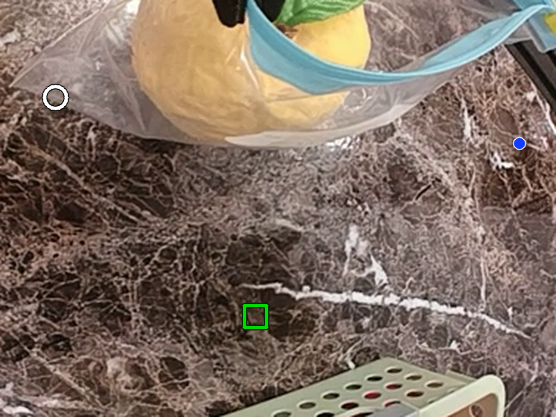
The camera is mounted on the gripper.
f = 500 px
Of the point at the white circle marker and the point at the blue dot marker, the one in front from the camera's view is the point at the white circle marker.
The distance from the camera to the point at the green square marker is 24.6 cm.
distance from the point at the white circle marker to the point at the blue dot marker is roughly 32.3 cm
